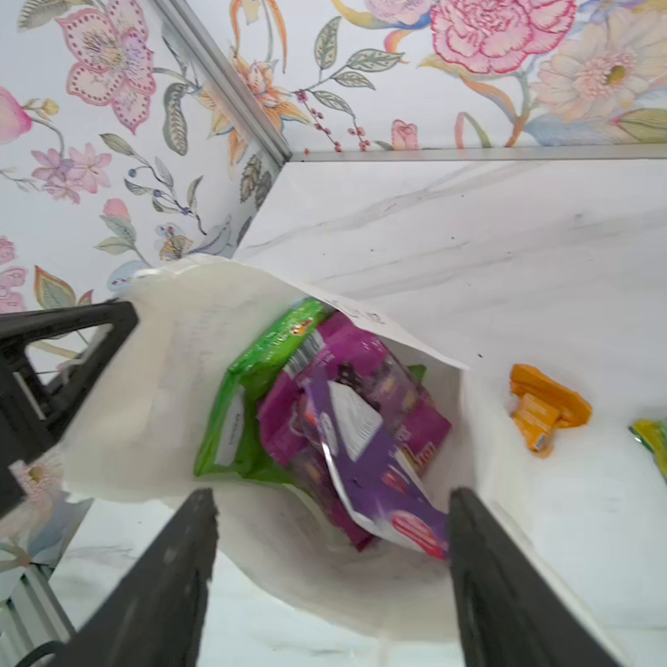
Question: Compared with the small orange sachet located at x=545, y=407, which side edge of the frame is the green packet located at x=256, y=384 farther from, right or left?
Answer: right

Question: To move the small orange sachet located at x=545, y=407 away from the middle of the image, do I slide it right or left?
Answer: right

